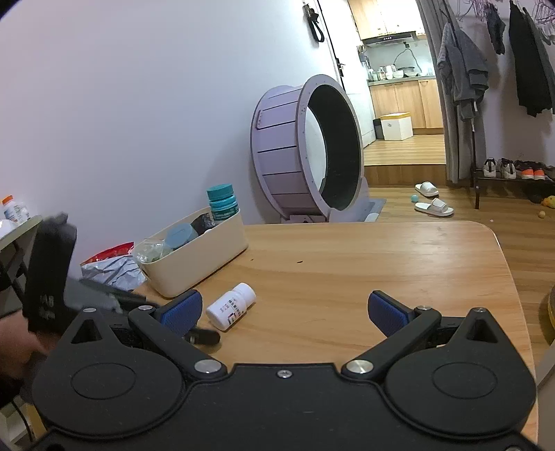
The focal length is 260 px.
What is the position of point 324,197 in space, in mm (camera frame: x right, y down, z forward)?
(259, -206, 1615)

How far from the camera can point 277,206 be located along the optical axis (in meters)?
1.346

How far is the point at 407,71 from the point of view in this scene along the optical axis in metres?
2.691

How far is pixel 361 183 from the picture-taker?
1624 mm

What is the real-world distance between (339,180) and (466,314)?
60.75 inches

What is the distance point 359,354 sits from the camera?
208mm

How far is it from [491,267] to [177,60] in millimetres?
1277

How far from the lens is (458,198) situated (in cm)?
145.4

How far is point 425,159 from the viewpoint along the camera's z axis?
184.9 centimetres

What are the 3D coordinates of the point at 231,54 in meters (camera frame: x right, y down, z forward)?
(-0.283, -0.944, 1.145)

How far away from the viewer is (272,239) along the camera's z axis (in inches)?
18.32

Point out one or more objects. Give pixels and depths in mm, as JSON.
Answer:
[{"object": "small teal ball", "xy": [413, 197], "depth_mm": 1589}, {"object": "white box", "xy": [395, 125], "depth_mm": 2687}, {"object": "large purple cat wheel", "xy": [305, 152], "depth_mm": 1069}]

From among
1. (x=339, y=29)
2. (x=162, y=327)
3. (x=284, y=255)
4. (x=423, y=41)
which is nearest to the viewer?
(x=162, y=327)

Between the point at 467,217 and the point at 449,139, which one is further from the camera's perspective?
the point at 449,139

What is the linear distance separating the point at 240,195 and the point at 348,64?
218.3 centimetres

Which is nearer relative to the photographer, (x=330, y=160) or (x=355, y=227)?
(x=355, y=227)

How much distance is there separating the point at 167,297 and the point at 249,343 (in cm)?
18.1

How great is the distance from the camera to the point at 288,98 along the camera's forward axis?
1.112 m
